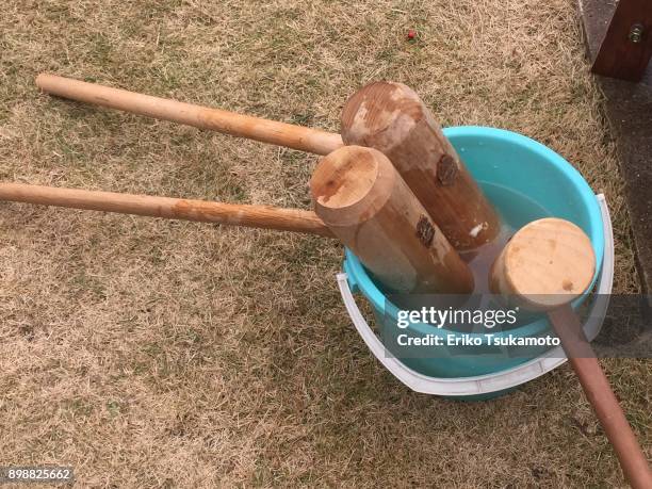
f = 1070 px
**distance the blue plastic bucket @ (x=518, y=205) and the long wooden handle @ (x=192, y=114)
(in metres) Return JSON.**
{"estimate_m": 0.43}

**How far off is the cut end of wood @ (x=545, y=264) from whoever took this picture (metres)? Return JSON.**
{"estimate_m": 1.04}

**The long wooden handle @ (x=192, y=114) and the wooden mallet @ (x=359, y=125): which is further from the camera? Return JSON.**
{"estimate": "long wooden handle"}

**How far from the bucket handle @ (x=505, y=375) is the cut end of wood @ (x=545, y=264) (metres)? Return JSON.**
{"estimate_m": 0.19}

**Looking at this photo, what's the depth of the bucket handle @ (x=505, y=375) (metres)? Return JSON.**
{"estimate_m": 1.19}

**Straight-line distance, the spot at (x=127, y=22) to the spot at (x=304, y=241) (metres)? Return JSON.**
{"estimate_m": 0.46}

